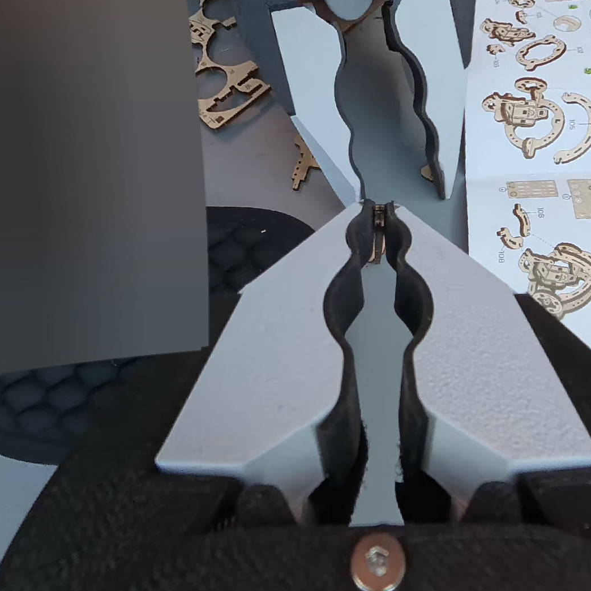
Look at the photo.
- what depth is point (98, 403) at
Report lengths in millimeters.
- 235 millimeters
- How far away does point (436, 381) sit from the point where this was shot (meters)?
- 0.075 meters
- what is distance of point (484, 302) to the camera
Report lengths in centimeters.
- 8.8 centimeters
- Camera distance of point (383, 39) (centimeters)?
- 26.2 centimeters
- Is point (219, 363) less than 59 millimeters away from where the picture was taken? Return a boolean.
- false
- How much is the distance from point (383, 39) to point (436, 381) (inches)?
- 10.2 inches
